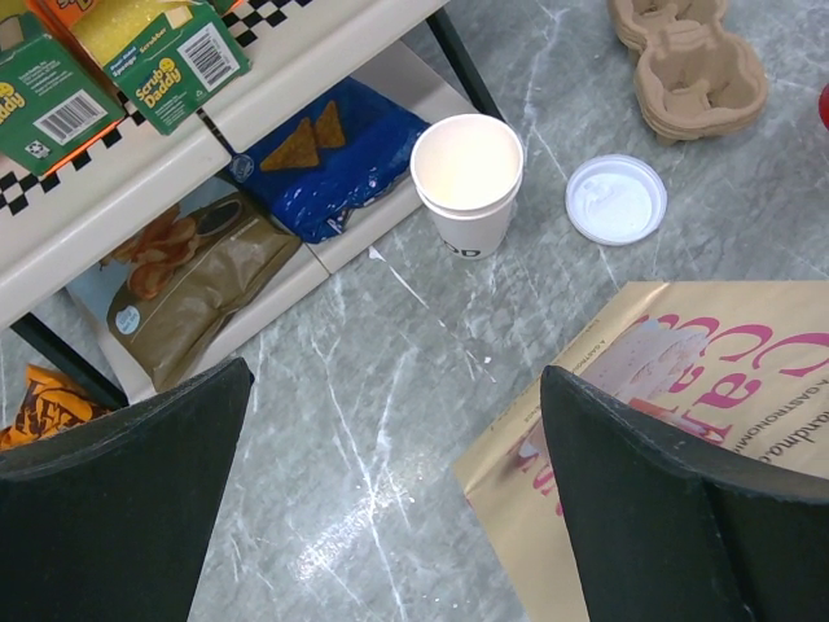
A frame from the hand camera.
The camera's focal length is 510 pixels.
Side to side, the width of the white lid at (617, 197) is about 0.092 metres.
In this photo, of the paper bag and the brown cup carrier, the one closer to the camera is the paper bag.
